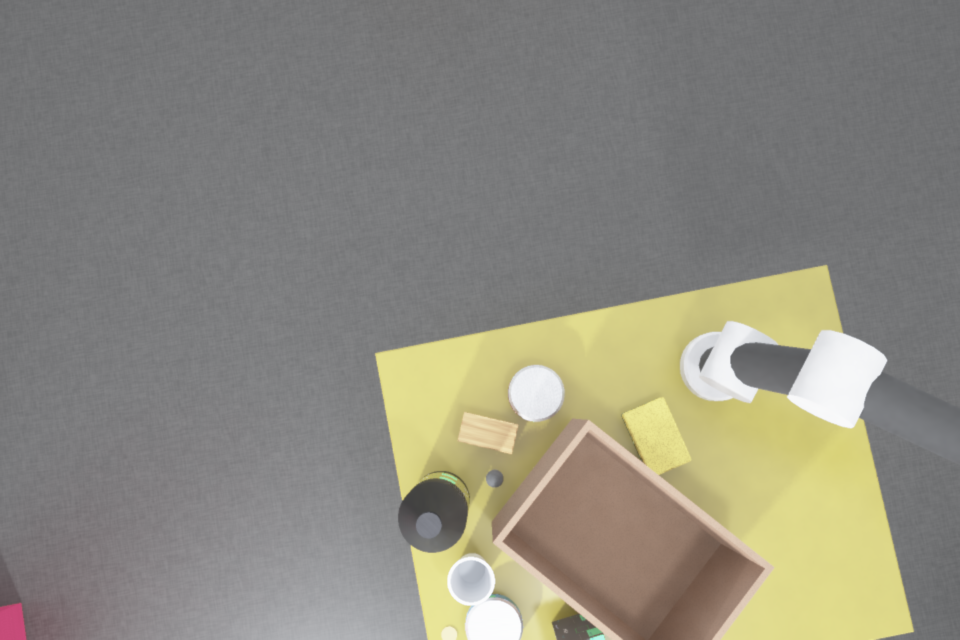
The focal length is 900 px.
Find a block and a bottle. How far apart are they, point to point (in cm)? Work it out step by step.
Block: pixel (488, 433), depth ≈ 134.6 cm
Bottle: pixel (435, 512), depth ≈ 108.5 cm
Difference across the image ≈ 9.1 cm
Depth difference = 134.6 - 108.5 = 26.1 cm
Total distance = √(difference across the image² + depth difference²) = √(9.1² + 26.1²) = 27.6 cm
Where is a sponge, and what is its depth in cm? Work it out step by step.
Location: (656, 436)
Opposite edges: (641, 405), (670, 469)
Apparent size = √((670 - 641)² + (469 - 405)²) = 70 px
Real size ≈ 10.6 cm
Distance from the camera = focal length × real size / apparent size = 900 × 10.6 / 70 = 136.3 cm
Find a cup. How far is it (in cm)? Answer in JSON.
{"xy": [471, 580], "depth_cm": 136.0}
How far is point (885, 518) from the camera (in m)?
1.370
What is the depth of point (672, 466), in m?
1.354
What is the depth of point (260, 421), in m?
2.135
